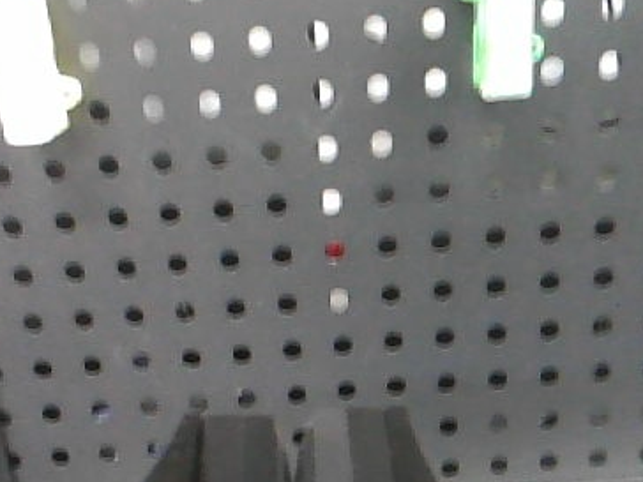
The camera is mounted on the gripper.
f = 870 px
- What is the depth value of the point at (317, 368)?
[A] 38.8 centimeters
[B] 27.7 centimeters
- [B] 27.7 centimeters
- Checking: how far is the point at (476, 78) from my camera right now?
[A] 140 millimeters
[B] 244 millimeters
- [B] 244 millimeters
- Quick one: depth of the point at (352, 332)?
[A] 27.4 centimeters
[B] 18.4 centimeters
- [A] 27.4 centimeters
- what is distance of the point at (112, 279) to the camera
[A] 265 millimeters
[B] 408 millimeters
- [A] 265 millimeters
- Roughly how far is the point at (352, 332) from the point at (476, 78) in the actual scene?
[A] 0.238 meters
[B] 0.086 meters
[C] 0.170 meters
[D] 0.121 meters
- [B] 0.086 meters
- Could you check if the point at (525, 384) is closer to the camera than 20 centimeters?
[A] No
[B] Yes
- [A] No
